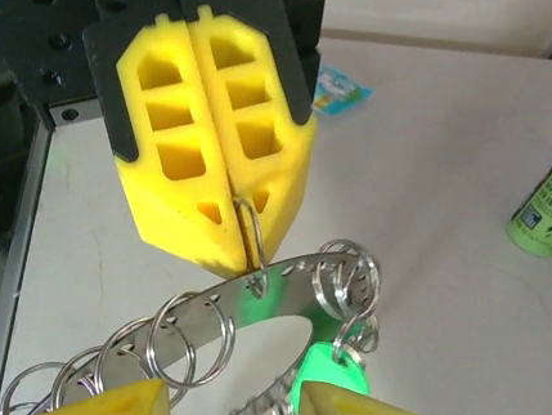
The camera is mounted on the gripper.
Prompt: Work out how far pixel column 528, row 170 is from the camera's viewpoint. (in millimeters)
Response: 569 millimeters

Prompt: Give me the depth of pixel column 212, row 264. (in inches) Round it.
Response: 5 inches

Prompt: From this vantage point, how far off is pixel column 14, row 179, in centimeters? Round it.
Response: 39 centimeters

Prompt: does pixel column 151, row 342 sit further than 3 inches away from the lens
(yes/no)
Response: Yes

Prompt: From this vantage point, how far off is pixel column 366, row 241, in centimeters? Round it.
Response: 44 centimeters

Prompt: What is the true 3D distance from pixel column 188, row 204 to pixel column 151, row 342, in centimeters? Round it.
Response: 3 centimeters

